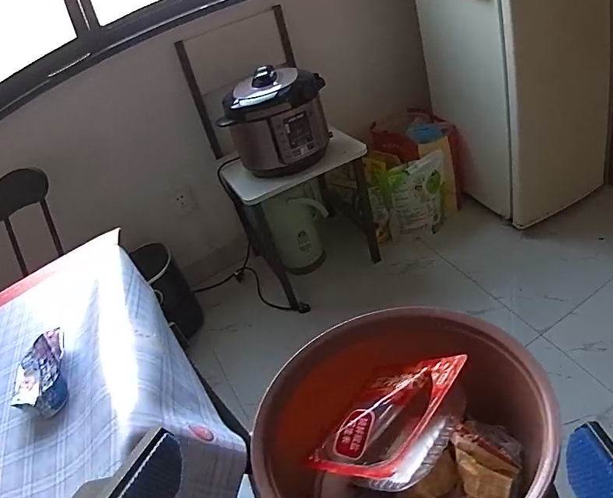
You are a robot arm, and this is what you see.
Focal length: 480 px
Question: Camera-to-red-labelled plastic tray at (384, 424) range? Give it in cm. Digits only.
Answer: 42

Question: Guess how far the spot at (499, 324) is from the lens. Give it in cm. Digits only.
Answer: 126

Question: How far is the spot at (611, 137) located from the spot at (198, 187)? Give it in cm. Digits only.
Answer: 152

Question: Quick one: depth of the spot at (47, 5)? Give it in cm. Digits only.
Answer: 125

